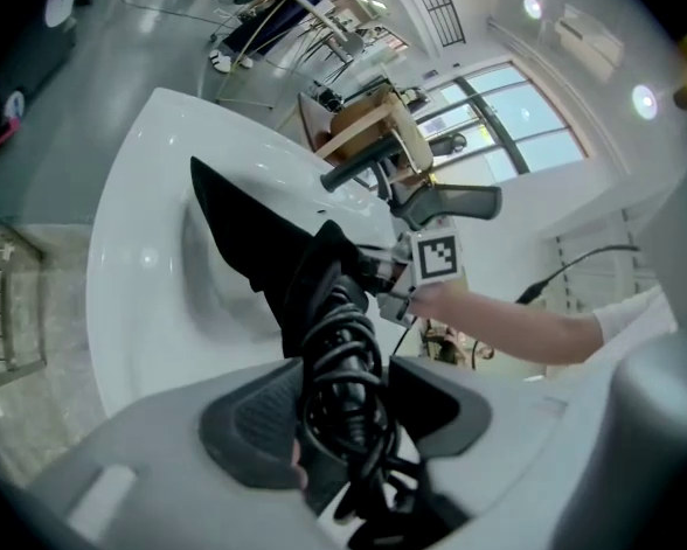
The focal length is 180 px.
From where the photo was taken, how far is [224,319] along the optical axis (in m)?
0.190

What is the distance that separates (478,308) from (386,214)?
1.616 ft

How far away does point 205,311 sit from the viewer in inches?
6.69

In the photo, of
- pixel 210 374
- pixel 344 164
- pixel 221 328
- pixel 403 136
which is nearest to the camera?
pixel 210 374

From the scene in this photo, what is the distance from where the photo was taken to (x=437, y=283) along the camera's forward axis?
9.54 inches

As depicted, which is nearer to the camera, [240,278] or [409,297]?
[240,278]

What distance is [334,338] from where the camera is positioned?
0.331 ft

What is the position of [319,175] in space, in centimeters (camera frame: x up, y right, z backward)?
(21.5, -5.1, -34.8)

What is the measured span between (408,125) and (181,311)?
571mm

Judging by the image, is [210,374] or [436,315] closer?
[210,374]

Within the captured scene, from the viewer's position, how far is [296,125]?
1.671 ft

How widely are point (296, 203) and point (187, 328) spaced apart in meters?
0.267

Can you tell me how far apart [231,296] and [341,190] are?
345 millimetres

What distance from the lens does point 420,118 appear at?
3549 mm

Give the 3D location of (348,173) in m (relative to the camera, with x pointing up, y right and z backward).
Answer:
(0.206, 0.011, -0.328)

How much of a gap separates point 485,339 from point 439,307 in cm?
9.1

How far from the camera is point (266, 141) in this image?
0.246 metres

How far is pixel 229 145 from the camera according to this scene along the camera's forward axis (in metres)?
0.198

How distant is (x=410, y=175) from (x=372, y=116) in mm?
319

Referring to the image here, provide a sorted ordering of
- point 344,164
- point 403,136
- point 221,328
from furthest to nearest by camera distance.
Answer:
point 403,136
point 344,164
point 221,328

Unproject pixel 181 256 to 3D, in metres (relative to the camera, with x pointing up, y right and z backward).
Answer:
(0.021, -0.180, -0.155)

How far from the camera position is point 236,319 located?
0.203 metres

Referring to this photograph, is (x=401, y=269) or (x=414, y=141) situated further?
(x=414, y=141)
